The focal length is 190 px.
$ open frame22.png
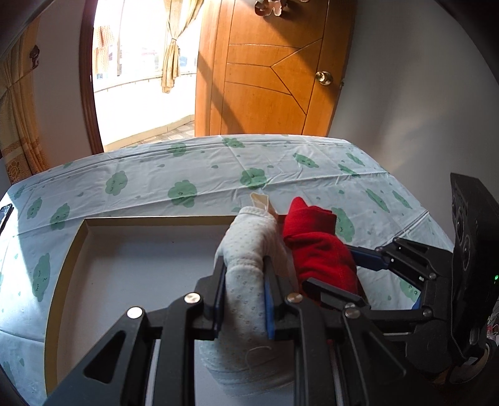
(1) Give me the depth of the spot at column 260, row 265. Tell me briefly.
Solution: It's roughly 3.9 inches from the lens.
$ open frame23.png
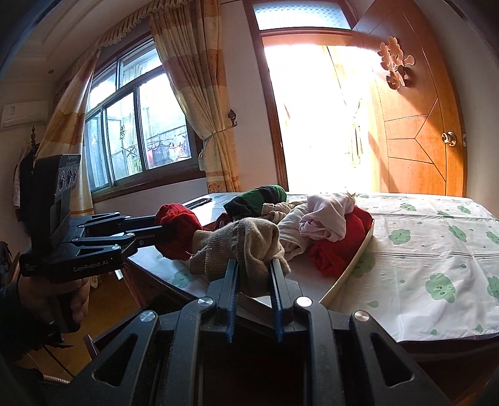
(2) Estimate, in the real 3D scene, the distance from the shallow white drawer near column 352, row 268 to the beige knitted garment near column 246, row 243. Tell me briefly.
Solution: Around 6.9 inches, point to point.
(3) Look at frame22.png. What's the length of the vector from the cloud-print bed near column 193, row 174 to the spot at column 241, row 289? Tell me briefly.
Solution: About 10.0 inches.
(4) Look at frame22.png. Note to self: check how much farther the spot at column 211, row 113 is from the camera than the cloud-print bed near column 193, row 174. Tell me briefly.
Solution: 32.4 inches behind.
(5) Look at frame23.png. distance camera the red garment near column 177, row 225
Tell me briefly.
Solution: That's 6.9 inches.
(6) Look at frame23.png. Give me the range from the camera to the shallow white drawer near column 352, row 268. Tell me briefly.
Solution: It's 8.5 inches away.
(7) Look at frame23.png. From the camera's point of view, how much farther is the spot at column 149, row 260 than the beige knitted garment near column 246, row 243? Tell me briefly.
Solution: 9.0 inches behind.
